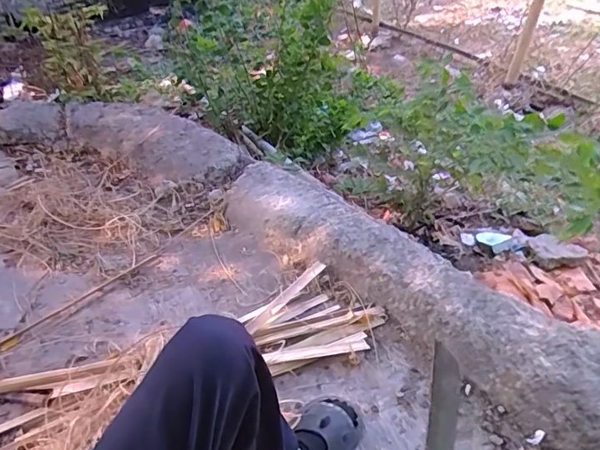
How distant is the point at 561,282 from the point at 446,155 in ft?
2.158

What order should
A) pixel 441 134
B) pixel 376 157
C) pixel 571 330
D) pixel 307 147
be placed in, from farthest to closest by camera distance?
pixel 376 157, pixel 307 147, pixel 441 134, pixel 571 330

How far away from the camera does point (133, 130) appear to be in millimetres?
1836

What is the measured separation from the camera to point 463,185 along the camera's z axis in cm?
248.8

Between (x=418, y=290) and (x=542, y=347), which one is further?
(x=418, y=290)

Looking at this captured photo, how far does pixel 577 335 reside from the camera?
1178mm

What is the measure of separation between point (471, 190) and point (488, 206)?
0.462ft

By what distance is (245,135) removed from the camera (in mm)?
2383

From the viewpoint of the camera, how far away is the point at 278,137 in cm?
241.0

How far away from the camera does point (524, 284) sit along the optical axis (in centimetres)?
190.1

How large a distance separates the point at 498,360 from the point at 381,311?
29.0 cm

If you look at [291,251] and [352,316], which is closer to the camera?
[352,316]

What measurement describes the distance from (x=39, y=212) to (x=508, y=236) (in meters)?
1.932

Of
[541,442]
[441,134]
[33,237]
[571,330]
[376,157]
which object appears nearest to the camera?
[541,442]

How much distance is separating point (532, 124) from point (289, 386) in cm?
128.5

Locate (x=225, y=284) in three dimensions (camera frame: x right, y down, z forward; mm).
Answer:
(-220, 173, 1360)

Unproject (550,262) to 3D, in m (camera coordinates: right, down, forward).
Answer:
(1.012, 0.154, 2.073)

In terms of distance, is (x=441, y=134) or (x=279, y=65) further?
(x=279, y=65)

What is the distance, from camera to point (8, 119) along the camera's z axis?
1.909 m

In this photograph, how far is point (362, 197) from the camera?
7.383 feet

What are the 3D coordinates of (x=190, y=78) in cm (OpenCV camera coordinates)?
(-50.0, -66.3, 210.9)

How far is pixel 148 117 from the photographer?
1991 mm

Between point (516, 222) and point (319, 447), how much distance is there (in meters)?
1.702
